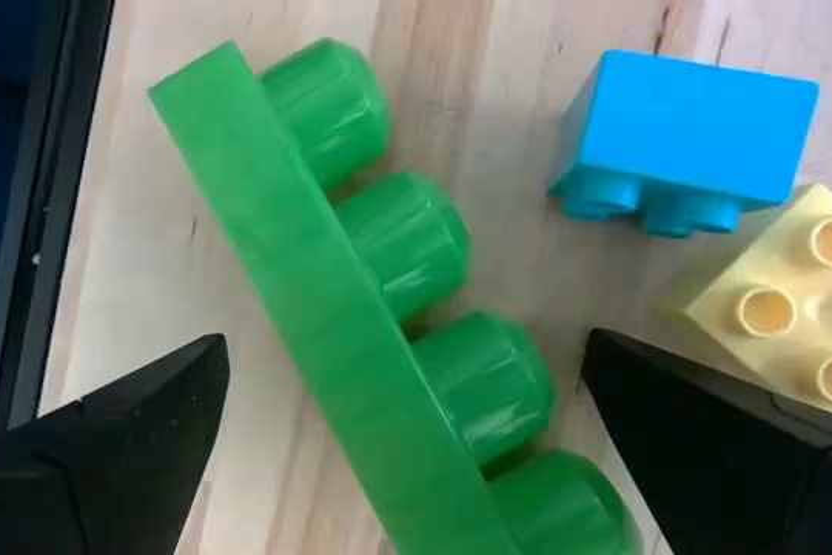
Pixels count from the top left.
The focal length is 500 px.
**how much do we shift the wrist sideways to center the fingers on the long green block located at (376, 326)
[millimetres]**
left by 10 millimetres

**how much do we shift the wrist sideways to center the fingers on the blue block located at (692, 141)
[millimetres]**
right by 36 millimetres

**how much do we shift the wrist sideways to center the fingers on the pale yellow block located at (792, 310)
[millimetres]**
right by 56 millimetres

